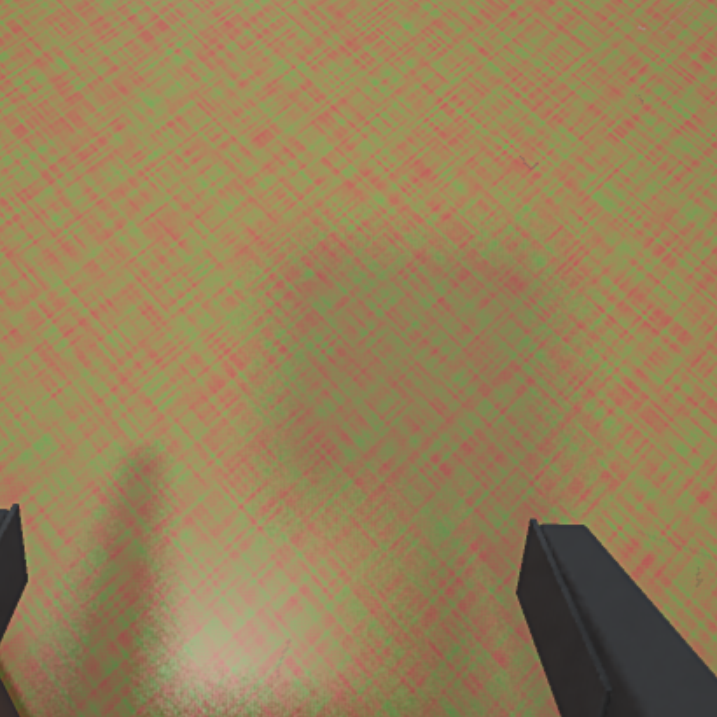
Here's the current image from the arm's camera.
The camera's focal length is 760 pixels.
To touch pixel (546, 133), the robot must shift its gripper 7 cm right, 3 cm up and 13 cm forward.
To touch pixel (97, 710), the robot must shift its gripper 4 cm left, 7 cm down and 3 cm forward.
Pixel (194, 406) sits 8 cm from the gripper's fingertips.
